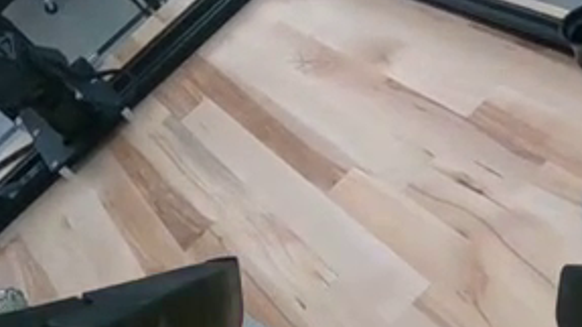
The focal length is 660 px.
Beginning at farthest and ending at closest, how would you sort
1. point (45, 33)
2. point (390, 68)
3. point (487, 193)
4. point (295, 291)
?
point (45, 33) → point (390, 68) → point (295, 291) → point (487, 193)

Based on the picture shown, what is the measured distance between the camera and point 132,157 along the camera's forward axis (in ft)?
2.635

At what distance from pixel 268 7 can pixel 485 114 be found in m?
0.395

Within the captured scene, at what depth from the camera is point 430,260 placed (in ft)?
1.613

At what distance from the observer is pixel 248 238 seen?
0.611 metres

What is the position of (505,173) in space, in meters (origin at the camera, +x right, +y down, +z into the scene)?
(0.169, 0.008, 0.504)

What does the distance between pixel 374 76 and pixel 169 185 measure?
0.253 metres

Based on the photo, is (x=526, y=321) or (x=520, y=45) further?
(x=520, y=45)

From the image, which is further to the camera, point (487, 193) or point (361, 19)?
point (361, 19)

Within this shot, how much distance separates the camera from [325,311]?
0.514m

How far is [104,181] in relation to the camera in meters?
0.803

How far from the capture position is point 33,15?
3.736 m

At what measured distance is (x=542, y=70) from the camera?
54.9cm

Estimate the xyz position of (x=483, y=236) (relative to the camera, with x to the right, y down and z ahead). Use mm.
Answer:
(144, 54, 479)

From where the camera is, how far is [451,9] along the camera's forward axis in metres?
0.656

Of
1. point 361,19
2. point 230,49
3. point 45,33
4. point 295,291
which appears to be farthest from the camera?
point 45,33

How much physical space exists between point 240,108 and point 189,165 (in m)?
0.085

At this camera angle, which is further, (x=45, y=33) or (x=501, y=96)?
(x=45, y=33)

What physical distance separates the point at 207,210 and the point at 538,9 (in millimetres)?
368

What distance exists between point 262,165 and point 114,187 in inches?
8.41

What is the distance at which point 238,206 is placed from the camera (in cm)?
64.7

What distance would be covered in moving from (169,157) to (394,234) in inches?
13.04

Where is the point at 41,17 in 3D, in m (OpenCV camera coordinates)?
(-1.335, -0.787, 3.663)
